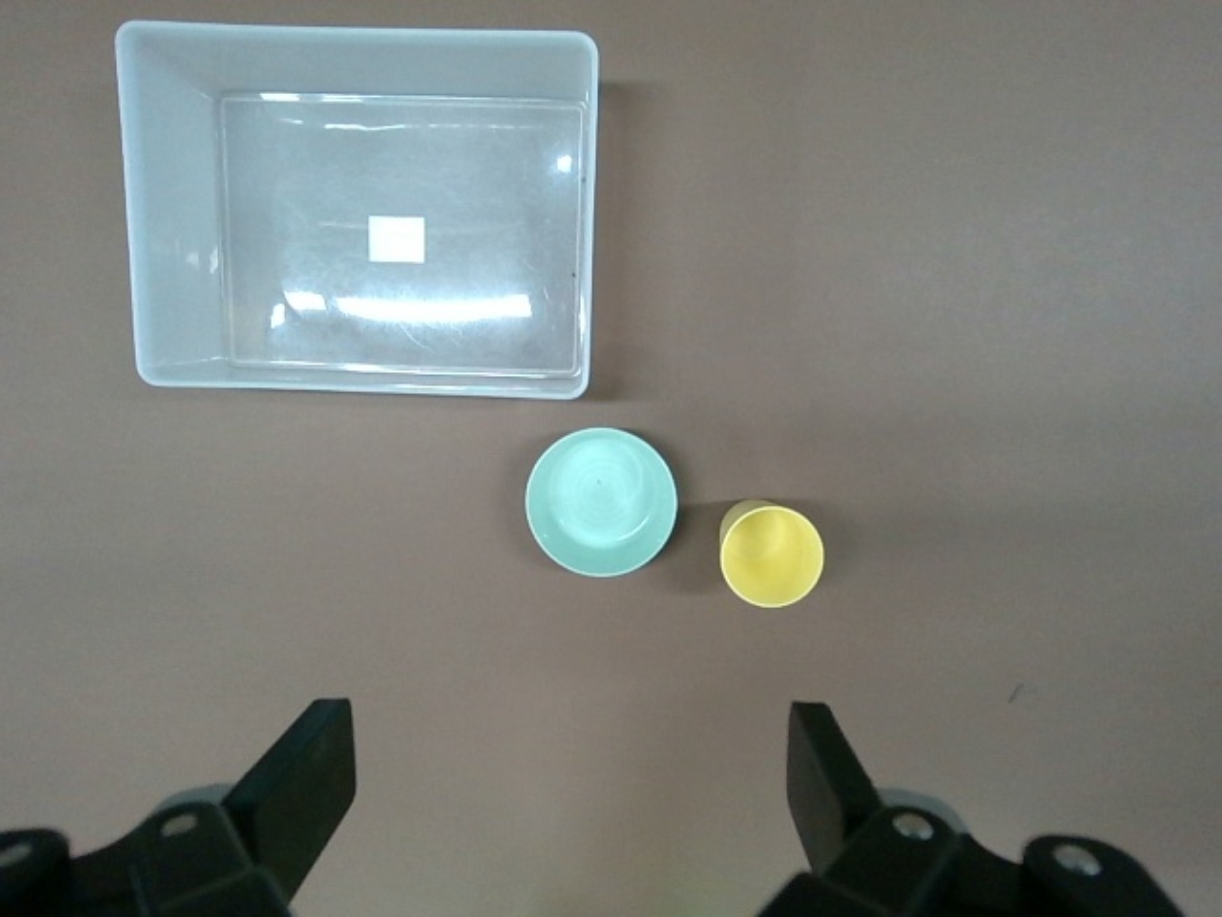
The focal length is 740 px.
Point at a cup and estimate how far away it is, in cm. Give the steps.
Location: (770, 543)
Endpoints: (720, 554), (823, 554)
Apparent size = 823 - 720 = 103 px
Real size ~ 7.7 cm
Depth = focal length * real size / apparent size = 740 * 7.7 / 103 = 55.3 cm
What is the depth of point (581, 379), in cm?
52.8
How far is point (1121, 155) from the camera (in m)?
0.583
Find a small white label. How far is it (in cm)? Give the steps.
Location: (396, 237)
Endpoints: (369, 239), (424, 239)
Apparent size = 424 - 369 = 55 px
Real size ~ 4.5 cm
Depth = focal length * real size / apparent size = 740 * 4.5 / 55 = 60.5 cm
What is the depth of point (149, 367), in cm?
53.0
